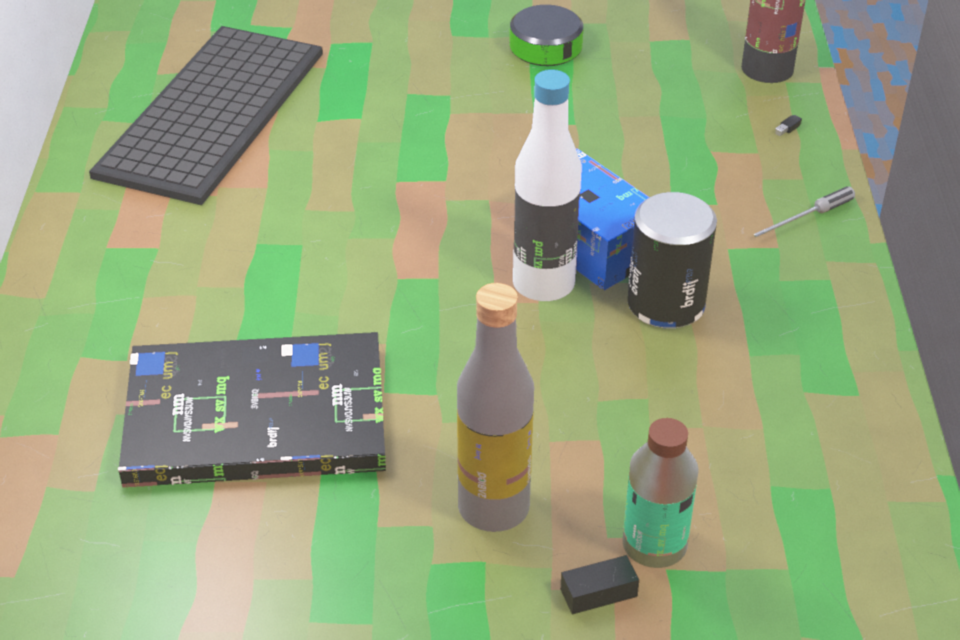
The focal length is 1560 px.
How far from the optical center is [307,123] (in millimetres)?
1701

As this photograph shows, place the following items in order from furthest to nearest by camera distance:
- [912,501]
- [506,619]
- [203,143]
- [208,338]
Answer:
[203,143]
[208,338]
[912,501]
[506,619]

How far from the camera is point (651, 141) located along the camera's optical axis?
1.68 metres

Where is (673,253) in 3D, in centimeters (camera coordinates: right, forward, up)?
(17.3, 139.1, 5.9)

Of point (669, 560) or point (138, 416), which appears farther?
point (138, 416)

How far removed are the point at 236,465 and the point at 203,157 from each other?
44.7cm

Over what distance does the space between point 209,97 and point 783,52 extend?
638 mm

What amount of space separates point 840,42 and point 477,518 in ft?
7.97

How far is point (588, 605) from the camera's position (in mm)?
1213

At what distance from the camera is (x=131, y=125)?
167.3cm

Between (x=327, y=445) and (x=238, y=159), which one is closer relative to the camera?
(x=327, y=445)

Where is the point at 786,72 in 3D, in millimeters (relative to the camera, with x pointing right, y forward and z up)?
(346, 1758, 280)

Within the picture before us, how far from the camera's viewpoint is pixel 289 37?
182.9 centimetres

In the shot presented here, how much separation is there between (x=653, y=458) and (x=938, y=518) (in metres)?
0.27

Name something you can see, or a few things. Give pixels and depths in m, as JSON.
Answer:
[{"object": "bottle", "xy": [495, 419], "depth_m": 1.187}, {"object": "block", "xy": [599, 584], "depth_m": 1.209}]

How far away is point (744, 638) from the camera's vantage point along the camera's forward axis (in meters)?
1.20

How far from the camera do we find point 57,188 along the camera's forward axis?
1613mm

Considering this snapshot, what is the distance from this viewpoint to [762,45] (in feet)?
5.68
